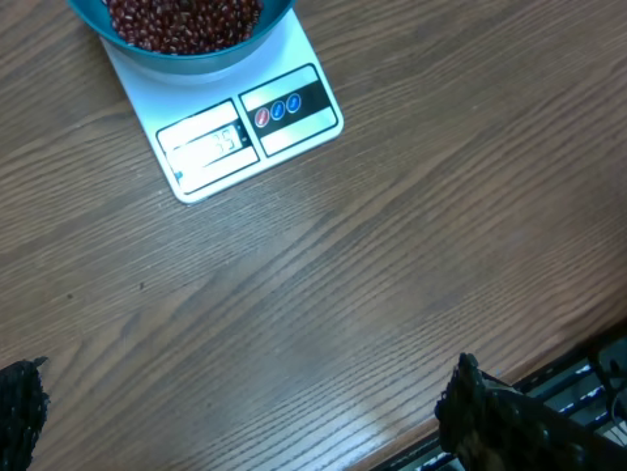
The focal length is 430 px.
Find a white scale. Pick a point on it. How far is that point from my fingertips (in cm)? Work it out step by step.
Where the fingertips would meet: pixel (247, 387), depth ~ 9.5 cm
White scale: pixel (231, 119), depth ~ 34.0 cm
Ahead = object depth - fingertip depth = 34.0 - 9.5 = 24.5 cm
Right of the fingertips ~ -1.5 cm
Down from the fingertips ~ -12.7 cm
Total distance = sqrt(ahead**2 + right**2 + down**2) = sqrt(24.5**2 + (-1.5)**2 + (-12.7)**2) = 27.6 cm
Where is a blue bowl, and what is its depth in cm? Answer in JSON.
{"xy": [205, 63], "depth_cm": 28.4}
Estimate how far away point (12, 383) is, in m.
0.084
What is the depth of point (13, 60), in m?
0.351
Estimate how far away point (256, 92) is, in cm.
34.2
